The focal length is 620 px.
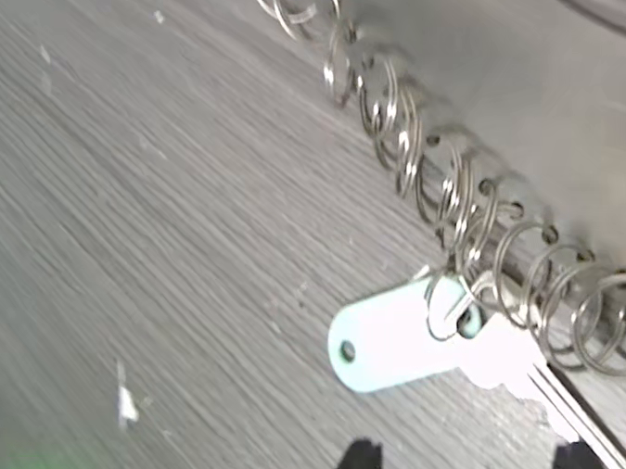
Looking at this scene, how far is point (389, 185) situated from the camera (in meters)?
0.171

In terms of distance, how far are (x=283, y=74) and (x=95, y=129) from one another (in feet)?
0.298

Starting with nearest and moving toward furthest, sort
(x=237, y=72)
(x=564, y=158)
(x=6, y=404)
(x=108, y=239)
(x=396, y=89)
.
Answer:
(x=564, y=158) → (x=396, y=89) → (x=237, y=72) → (x=108, y=239) → (x=6, y=404)

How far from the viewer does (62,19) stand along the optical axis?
0.865ft

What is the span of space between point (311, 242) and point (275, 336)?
30 mm

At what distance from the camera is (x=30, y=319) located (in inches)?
11.18

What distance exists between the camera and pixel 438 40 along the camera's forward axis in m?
0.157

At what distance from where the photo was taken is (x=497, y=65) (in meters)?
0.147

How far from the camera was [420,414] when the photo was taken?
0.170m

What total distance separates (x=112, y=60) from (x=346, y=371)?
0.139 meters

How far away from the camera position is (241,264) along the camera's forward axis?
0.685 feet

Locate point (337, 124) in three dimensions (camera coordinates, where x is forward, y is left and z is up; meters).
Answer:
(0.181, -0.007, 0.030)

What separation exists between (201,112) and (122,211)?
1.92 inches

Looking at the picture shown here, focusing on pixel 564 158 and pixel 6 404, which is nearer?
pixel 564 158

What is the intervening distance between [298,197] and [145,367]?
8.5 cm

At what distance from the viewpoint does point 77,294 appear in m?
0.264

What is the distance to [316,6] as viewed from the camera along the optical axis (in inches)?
7.21

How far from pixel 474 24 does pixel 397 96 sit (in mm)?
29

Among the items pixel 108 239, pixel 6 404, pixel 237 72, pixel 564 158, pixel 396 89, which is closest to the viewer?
pixel 564 158

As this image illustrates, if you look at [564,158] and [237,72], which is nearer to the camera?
[564,158]

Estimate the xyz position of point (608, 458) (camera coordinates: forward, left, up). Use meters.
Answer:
(0.138, -0.066, -0.047)

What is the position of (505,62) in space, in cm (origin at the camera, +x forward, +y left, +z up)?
(14.5, -4.7, 4.0)
